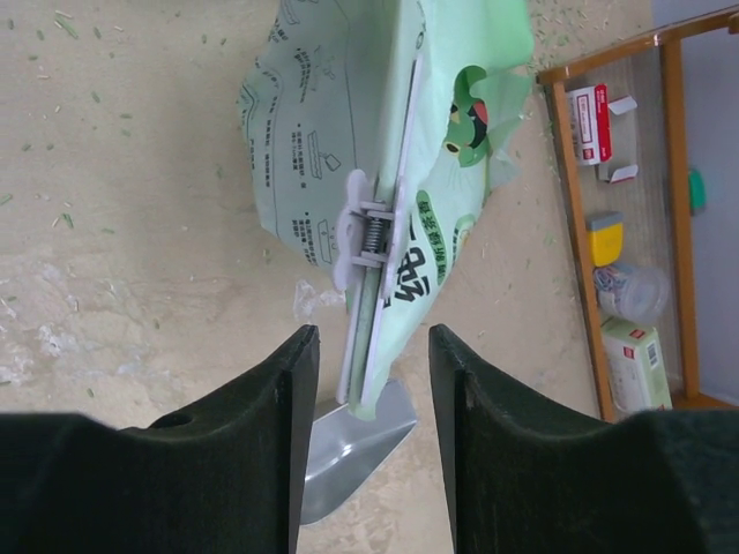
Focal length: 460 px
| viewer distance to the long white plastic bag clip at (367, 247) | 7.0 inches |
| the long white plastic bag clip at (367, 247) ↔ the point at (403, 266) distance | 2.8 inches |
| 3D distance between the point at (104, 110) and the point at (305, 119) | 5.5 inches |
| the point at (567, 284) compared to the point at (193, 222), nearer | the point at (193, 222) |
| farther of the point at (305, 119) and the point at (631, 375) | the point at (631, 375) |
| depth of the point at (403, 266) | 9.7 inches |
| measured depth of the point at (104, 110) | 10.9 inches |
